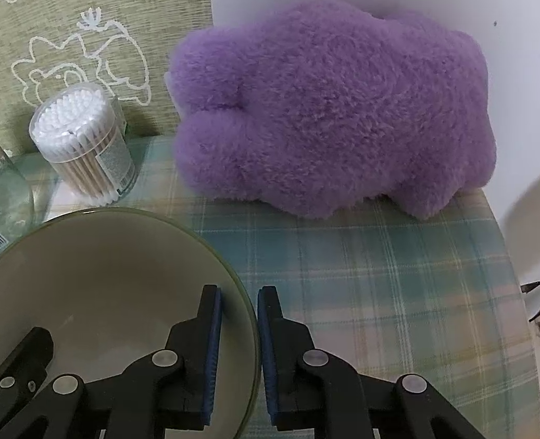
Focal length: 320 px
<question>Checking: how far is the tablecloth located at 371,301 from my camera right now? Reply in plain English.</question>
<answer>The picture puts the tablecloth located at 371,301 at a depth of 0.177m.</answer>
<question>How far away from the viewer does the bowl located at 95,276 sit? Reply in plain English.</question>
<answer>The z-distance from the camera to the bowl located at 95,276 is 0.151m.</answer>
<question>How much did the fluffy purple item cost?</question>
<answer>The photo can't tell.</answer>
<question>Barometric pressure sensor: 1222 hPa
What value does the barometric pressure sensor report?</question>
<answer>1222 hPa</answer>
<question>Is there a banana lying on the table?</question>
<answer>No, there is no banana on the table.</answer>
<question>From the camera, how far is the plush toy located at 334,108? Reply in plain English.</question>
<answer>From the viewpoint of this photo, the plush toy located at 334,108 is 0.154m away.</answer>
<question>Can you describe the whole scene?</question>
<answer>A fluffy purple plush item sits at the back of a table covered in a plaid cloth, near a clear container of cotton swabs. A large, round, pale greenish-grey dish-like object is at the left, and black gripper parts reach in from the bottom. Behind the table is a textured fabric with a white outline design.</answer>
